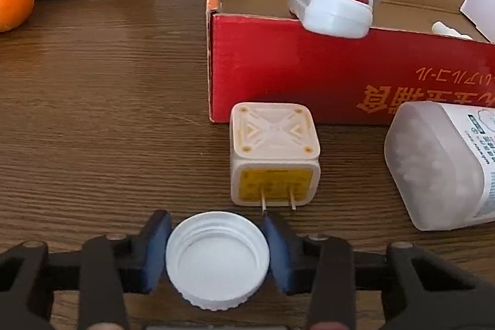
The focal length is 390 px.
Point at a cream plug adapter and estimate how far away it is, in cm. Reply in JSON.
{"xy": [274, 159], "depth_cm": 16.5}
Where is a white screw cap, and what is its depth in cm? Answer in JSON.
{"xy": [218, 260], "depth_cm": 13.7}
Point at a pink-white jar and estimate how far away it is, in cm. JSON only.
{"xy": [463, 165], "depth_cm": 14.5}
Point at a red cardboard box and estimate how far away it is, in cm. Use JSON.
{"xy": [376, 77], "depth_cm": 20.2}
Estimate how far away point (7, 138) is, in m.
0.216
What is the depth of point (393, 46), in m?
0.187
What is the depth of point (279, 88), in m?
0.209
